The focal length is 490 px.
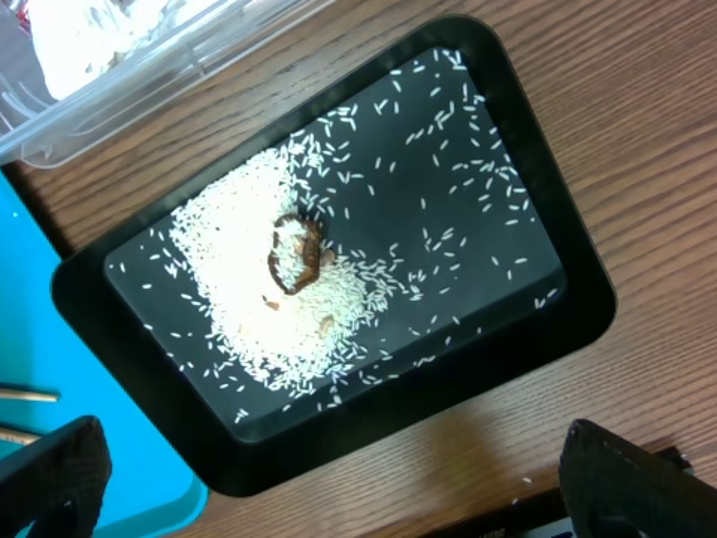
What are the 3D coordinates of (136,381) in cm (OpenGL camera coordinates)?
(-13.8, -7.0, -29.3)

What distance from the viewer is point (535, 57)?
25.8 centimetres

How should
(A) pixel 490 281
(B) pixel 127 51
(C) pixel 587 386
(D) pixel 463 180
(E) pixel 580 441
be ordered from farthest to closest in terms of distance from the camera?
(C) pixel 587 386 > (A) pixel 490 281 > (D) pixel 463 180 > (B) pixel 127 51 > (E) pixel 580 441

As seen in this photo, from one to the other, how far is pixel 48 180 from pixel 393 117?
209 mm

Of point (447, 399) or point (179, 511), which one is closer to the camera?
point (447, 399)

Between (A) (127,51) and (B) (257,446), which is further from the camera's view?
(B) (257,446)

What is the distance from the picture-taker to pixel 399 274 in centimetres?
29.7

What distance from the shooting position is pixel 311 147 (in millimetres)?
271

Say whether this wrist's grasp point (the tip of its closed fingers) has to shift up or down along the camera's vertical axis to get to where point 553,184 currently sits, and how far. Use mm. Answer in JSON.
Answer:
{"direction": "up", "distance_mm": 78}

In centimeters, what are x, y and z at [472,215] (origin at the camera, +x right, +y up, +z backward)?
(6.6, 3.1, -28.5)

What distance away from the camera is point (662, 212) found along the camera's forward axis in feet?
0.940

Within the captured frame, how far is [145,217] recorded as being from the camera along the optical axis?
0.283 m

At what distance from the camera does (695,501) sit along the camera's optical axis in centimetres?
6.5

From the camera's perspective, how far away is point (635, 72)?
0.856 feet

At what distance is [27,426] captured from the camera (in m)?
0.341

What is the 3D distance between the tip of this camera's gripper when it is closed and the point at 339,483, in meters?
0.292

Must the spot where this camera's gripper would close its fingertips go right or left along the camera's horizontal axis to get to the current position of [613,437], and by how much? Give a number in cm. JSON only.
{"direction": "right", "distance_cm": 4.9}

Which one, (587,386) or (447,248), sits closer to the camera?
(447,248)

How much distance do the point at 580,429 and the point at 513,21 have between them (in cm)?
22.8

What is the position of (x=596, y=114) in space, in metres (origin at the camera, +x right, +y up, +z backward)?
(0.129, 0.084, -0.268)

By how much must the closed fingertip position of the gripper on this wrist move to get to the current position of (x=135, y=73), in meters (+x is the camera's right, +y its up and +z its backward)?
(-0.072, 0.102, -0.068)

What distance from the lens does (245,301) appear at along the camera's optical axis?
11.93 inches

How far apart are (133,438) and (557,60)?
366 millimetres

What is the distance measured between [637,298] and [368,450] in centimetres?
20.3

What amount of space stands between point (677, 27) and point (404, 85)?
0.141 metres

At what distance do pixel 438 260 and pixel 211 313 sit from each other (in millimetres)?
147

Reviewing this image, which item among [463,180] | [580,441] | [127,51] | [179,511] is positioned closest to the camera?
[580,441]
